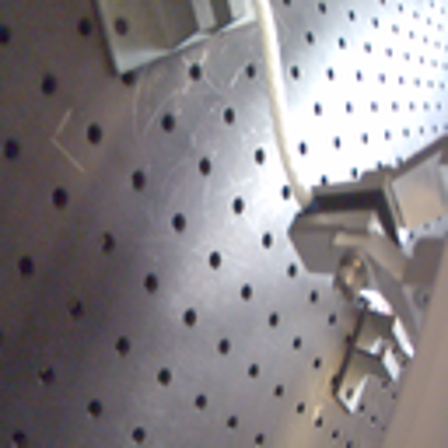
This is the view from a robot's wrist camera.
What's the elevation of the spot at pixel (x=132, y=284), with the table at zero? It's 0 mm up.
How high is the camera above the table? The camera is at 148 mm.
